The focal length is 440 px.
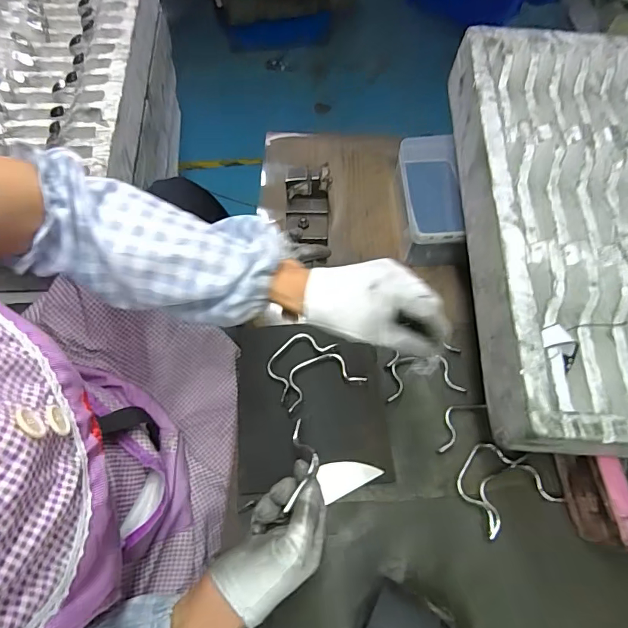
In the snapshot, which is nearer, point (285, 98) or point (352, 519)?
point (352, 519)

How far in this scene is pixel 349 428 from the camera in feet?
1.724

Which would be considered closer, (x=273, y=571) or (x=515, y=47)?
(x=273, y=571)

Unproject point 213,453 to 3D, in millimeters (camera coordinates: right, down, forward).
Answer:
(-134, 184, 578)

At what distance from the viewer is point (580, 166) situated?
0.515 metres

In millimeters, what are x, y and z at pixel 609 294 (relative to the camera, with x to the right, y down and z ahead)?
(300, -20, 457)

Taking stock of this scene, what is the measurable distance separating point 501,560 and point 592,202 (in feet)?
1.387

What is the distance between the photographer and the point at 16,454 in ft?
0.709

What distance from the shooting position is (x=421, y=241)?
1.919 feet

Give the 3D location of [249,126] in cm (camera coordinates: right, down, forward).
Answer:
(-30.7, -89.2, 206.9)

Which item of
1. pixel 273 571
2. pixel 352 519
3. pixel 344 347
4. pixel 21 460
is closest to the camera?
pixel 21 460

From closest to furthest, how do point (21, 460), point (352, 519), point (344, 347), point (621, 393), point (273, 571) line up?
point (21, 460), point (273, 571), point (621, 393), point (352, 519), point (344, 347)

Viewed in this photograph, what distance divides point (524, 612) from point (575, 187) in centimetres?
46.8

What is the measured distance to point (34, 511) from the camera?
22.7 centimetres

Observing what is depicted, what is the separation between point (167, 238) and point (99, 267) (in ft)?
0.240

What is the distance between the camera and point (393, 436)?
53.3 centimetres

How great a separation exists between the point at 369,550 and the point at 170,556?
0.228 meters

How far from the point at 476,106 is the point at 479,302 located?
0.807 feet

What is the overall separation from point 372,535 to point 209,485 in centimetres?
20.8

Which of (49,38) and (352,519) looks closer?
(352,519)

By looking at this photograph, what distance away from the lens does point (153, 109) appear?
750mm

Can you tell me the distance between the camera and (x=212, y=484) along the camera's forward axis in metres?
0.553

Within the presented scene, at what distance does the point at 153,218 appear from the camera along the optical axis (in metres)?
0.370
